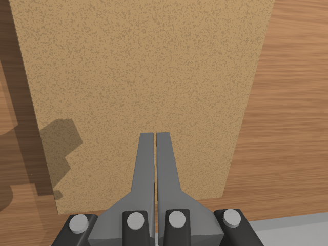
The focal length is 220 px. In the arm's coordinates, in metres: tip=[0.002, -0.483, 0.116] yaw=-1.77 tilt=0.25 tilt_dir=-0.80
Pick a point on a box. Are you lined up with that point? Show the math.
Box: pixel (137, 88)
Where the gripper would land: (139, 92)
Error right in the image ≈ -0.002 m
Error up in the image ≈ 0.004 m
Image right, in the arm's axes = (cos(yaw), sin(yaw)) = (cos(-1.77), sin(-1.77)) = (-0.198, -0.980)
Image up, in the arm's axes = (-sin(yaw), cos(yaw)) = (0.980, -0.198)
Move = error right × image right + error up × image up = -0.002 × (-0.198, -0.980) + 0.004 × (0.980, -0.198) = (0.004, 0.001) m
New position = tip + move = (0.002, -0.483) + (0.004, 0.001) = (0.006, -0.482) m
Length of the move = √(0.004² + 0.001²) = 0.004 m
Lined up (within 0.02 m)? 0.004 < 0.02, so yes
